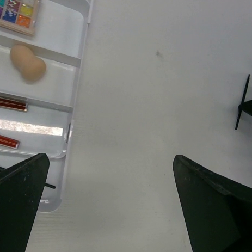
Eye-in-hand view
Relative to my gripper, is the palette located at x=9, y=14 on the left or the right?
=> left
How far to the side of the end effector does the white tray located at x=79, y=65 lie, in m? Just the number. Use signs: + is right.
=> -0.062
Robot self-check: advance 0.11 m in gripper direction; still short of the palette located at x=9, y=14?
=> Yes
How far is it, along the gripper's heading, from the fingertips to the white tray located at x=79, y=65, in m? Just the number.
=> 0.232
